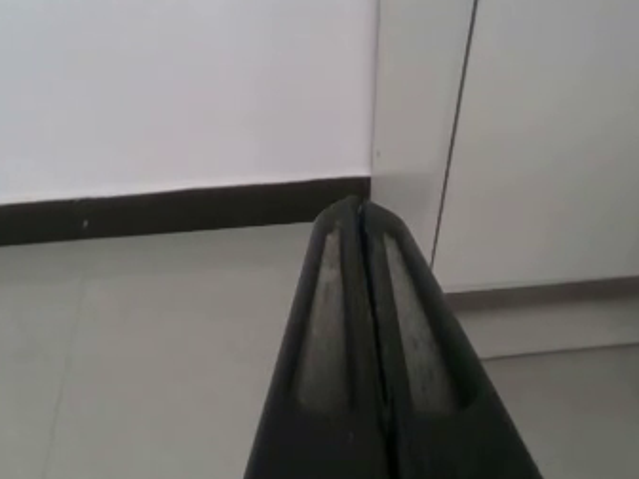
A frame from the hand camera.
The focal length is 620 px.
* **true distance the cabinet at column 634, row 69 to pixel column 596, row 71:** 0.033 meters
* **deeper object, pixel column 634, row 291 vs the cabinet at column 634, row 69:** pixel column 634, row 291
* **pixel column 603, row 270 to pixel column 634, row 291 dist:** 0.196 meters
* **which farther pixel column 603, row 270 vs pixel column 240, row 343:** pixel column 240, row 343
* **pixel column 10, row 267 camera depth:** 0.859 meters
